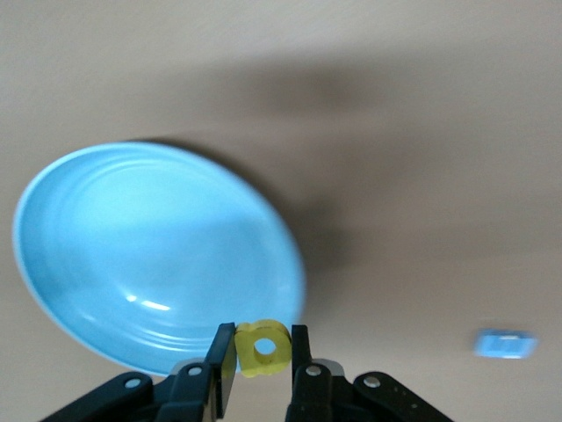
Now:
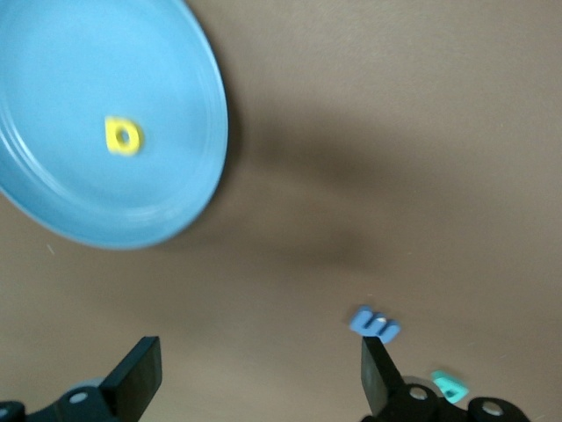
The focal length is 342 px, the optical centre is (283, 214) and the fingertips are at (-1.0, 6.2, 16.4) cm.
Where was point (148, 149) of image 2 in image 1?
[237, 271]
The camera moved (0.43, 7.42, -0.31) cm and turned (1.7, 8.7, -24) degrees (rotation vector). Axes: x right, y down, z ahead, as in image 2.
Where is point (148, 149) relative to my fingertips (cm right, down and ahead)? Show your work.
Match in image 1: (237, 271)
Lens distortion: small
With the camera's turn undone = (237, 271) rotated by (-1.7, -8.7, 24) degrees = (161, 248)
Shift in y = 248 - 149 = 99 px
Pixels from centre = 248 - 214 = 34 px
Depth = (focal length * move down - pixels from centre * move ahead) / shift = (342 * 7.42 - 34 * (-0.31)) / 99 = (2537.64 - (-10.54)) / 99 = 2548.18 / 99 = 25.7 cm
Right of the camera: about -10.3 cm
Down from the camera: about -5.0 cm
From the fingertips = (right, down, depth) - fingertips = (-10.3, -5.0, 25.7) - (-1.0, 6.2, 16.4) = (-9.3, -11.2, 9.3) cm
If I closed now, would that point be between the fingertips? no
